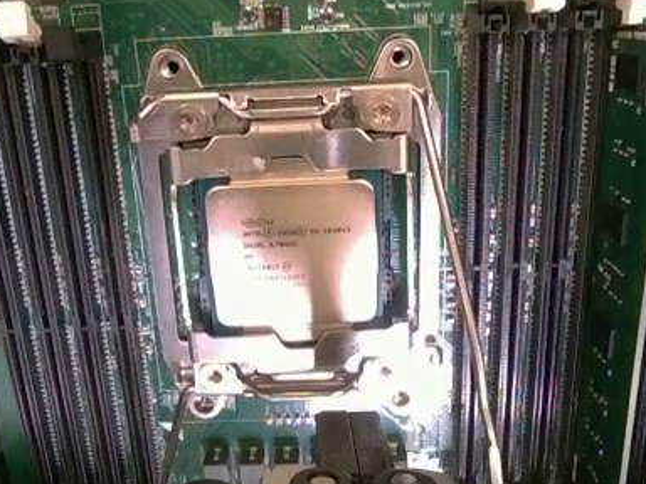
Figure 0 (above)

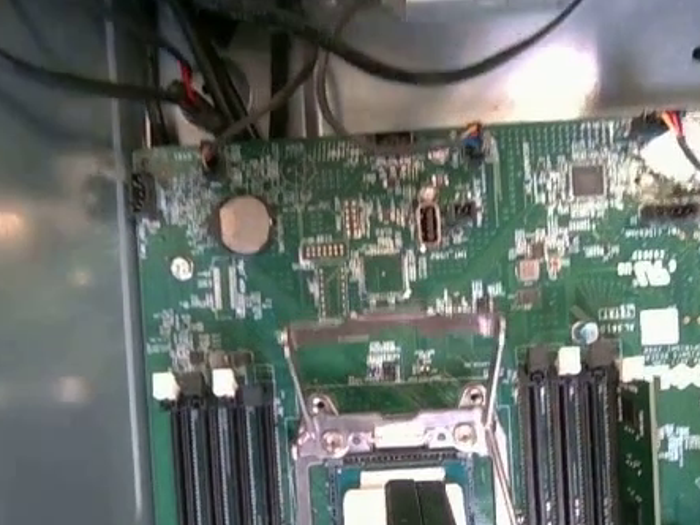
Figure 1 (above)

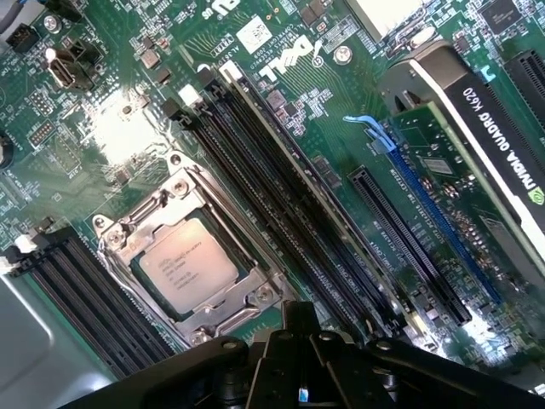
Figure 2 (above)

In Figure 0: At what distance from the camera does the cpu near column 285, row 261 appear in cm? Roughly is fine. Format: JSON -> {"answer_cm": 17}
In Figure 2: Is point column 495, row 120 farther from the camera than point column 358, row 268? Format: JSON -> {"answer": false}
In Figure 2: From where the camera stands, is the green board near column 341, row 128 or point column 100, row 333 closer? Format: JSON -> {"answer": "green board near column 341, row 128"}
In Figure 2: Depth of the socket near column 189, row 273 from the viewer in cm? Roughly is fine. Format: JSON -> {"answer_cm": 17}
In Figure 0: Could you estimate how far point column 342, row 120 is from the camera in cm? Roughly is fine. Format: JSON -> {"answer_cm": 16}
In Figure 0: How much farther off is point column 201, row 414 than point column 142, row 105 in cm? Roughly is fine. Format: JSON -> {"answer_cm": 3}
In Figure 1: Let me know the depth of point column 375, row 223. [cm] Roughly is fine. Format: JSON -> {"answer_cm": 22}
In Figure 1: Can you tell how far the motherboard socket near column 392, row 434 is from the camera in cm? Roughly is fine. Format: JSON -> {"answer_cm": 21}
